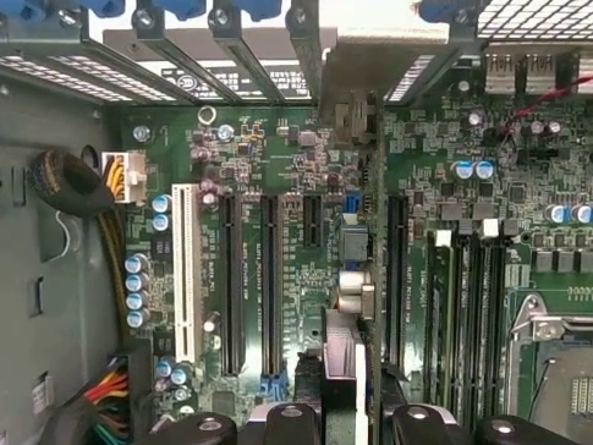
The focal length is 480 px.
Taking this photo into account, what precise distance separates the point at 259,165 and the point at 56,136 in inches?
3.49

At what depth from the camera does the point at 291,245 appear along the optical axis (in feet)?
0.787

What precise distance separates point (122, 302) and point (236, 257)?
2.50 inches

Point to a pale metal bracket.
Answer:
[389,12]

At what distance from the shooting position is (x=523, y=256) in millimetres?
230

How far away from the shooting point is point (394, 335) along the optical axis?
0.773ft

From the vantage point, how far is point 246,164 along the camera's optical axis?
23.9 centimetres

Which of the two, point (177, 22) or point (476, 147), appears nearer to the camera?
point (177, 22)

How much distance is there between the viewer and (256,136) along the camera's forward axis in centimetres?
23.8

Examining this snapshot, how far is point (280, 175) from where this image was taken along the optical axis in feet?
0.781

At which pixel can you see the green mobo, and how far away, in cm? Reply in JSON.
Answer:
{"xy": [298, 172], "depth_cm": 23.7}

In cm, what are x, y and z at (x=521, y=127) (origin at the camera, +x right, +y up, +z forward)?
(10.8, 4.5, 22.4)

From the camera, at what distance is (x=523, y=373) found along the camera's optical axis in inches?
9.19

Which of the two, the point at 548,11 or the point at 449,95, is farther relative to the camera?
the point at 449,95

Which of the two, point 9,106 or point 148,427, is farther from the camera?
point 148,427

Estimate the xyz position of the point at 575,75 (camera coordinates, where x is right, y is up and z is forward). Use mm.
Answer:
(120, 63, 199)

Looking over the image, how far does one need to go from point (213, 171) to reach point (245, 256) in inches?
1.76

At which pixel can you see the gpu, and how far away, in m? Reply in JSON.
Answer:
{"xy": [346, 372], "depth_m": 0.128}

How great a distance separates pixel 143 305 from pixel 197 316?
2.8cm

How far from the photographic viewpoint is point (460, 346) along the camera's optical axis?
9.20 inches
